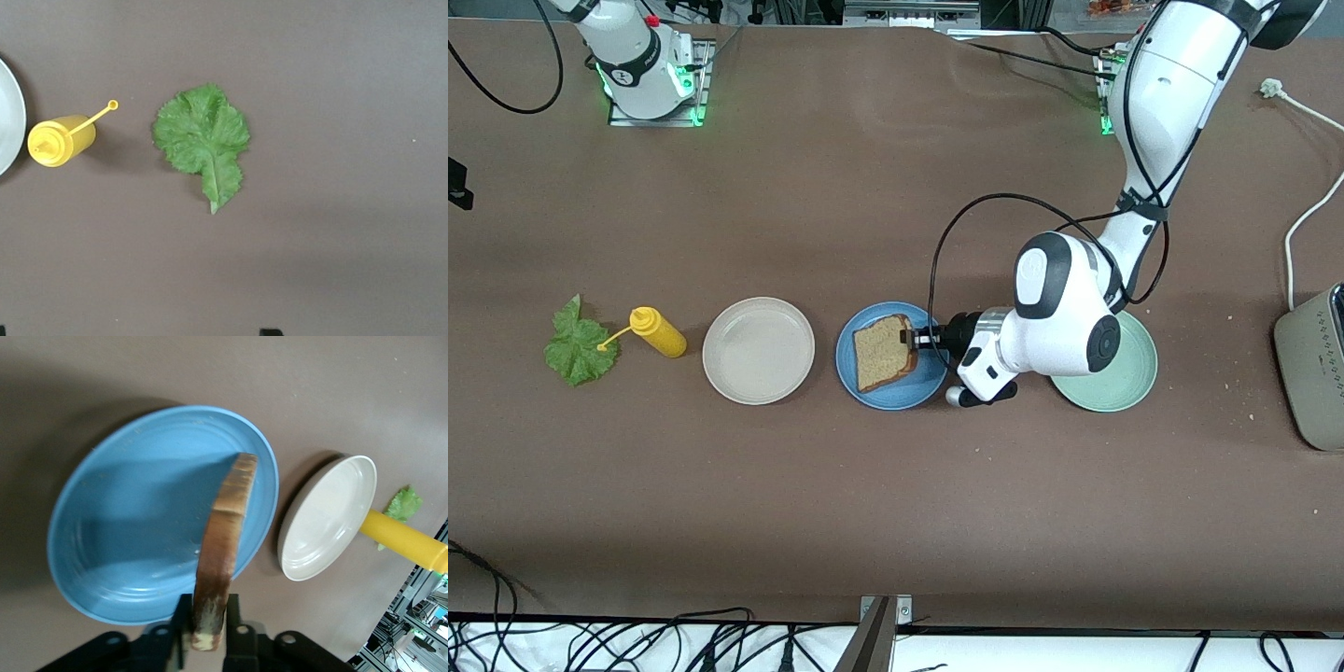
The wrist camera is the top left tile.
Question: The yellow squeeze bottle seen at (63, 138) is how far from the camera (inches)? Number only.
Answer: 17.0

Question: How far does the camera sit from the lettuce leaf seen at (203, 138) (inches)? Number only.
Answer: 22.3

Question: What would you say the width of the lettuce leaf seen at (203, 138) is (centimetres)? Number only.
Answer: 14.4

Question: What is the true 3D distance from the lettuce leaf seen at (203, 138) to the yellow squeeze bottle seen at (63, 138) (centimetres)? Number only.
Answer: 20.4

